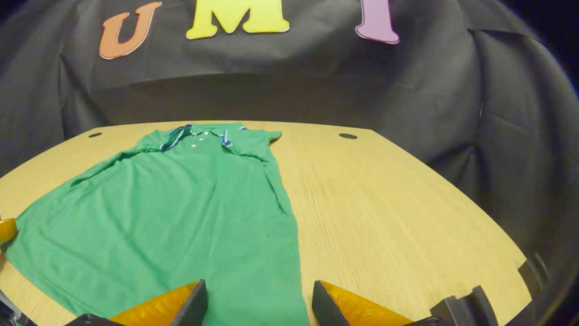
1. Which is more close to camera, the spot at (125, 44) or the spot at (405, 211)? Answer in a sentence.
The spot at (405, 211) is nearer.
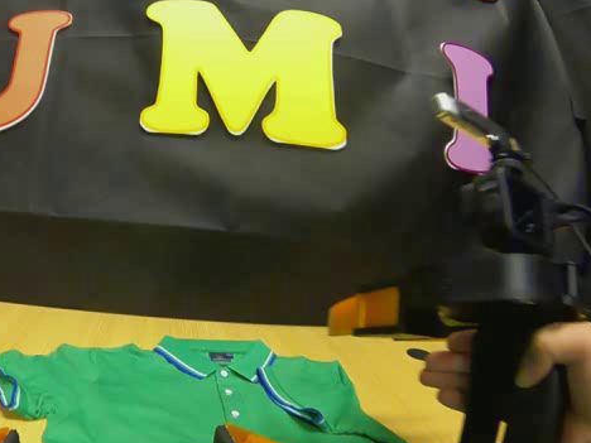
2. Which is more close to camera, the spot at (202, 337) or the spot at (414, 134)? Answer in a sentence.
The spot at (202, 337) is nearer.
